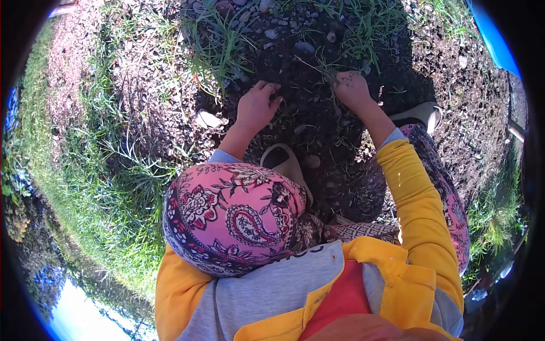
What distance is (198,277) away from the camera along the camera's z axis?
16.8cm

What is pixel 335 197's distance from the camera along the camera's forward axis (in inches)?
22.83

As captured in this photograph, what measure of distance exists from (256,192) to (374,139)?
26.5 cm

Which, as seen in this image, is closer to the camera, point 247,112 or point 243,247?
point 243,247

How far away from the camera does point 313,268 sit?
0.510ft

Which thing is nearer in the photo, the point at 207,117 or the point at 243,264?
the point at 243,264

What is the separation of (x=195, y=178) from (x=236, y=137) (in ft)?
0.618

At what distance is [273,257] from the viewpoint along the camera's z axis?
18.1cm

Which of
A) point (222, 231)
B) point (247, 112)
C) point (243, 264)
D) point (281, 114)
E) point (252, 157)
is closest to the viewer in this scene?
point (222, 231)

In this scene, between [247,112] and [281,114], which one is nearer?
[247,112]

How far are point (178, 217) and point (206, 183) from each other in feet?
0.139

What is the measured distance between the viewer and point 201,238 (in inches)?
5.25

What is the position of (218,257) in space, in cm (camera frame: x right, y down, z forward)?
(-4.8, 8.2, 14.5)

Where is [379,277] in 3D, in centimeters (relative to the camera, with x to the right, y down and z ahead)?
(11.7, 11.4, 13.4)

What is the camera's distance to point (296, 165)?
49.8 centimetres

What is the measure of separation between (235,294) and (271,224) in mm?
88

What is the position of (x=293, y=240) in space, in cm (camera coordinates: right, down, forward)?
(2.9, 8.2, 19.7)

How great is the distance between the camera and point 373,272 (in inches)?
5.52

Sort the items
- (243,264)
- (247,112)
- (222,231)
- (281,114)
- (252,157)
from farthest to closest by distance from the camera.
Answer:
1. (252,157)
2. (281,114)
3. (247,112)
4. (243,264)
5. (222,231)

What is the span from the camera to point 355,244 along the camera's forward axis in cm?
18.1

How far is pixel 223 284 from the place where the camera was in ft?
0.533

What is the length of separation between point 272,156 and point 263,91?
0.638ft

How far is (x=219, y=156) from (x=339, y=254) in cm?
27.3
